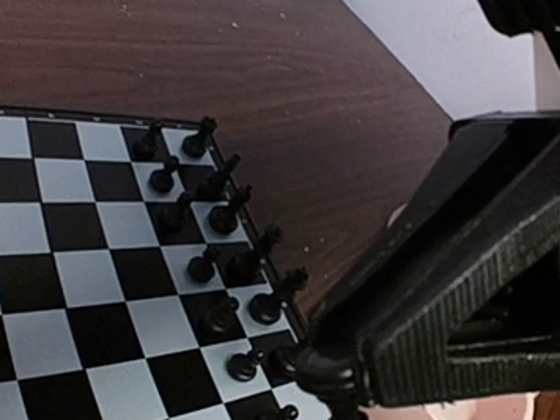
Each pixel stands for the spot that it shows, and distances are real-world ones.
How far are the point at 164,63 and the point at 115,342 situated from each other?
27.1 cm

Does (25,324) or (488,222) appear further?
(25,324)

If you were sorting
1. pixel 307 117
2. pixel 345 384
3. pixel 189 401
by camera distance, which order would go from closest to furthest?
1. pixel 345 384
2. pixel 189 401
3. pixel 307 117

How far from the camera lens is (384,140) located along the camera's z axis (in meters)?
0.575

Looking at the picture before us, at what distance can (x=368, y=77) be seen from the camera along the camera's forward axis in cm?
66.9

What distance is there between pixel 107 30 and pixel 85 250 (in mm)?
238

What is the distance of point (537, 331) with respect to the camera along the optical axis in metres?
0.106

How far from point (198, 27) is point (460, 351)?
0.478 m

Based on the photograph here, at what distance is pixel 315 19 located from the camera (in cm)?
69.9

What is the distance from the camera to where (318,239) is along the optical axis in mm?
403

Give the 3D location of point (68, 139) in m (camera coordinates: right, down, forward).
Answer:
(-0.130, -0.042, 0.306)

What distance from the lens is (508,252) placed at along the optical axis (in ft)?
0.296

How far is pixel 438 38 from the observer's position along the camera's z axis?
0.798 m

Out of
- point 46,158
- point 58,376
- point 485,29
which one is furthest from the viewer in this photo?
point 485,29

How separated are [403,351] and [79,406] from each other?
178 mm

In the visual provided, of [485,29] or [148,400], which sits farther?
[485,29]

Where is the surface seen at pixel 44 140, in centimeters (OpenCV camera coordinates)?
(-14.1, -4.0, 29.4)

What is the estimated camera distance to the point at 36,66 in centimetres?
35.0

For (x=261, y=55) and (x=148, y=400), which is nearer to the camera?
(x=148, y=400)

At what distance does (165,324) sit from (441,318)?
20.1cm

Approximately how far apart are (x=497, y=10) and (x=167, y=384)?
8.40 inches

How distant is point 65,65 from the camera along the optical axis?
0.369 metres

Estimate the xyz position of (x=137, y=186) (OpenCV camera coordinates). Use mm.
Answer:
(-87, -14, 314)
